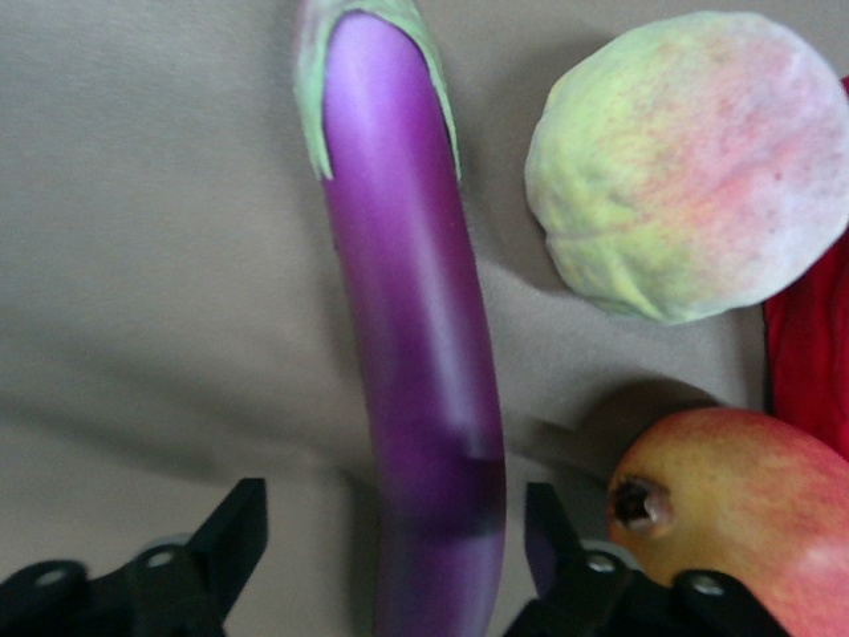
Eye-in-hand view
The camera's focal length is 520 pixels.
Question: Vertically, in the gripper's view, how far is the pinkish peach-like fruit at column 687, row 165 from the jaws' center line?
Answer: Up 10.0 centimeters.

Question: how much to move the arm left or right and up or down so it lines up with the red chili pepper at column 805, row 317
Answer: Right 13.4 centimeters, up 6.4 centimeters.

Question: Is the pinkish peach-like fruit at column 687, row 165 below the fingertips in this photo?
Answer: No.

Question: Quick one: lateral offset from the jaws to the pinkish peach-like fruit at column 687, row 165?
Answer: Right 6.4 centimeters.

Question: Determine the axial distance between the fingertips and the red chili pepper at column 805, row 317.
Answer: Roughly 0.9 centimeters.

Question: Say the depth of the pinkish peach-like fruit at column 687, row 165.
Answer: Roughly 10.5 centimeters.

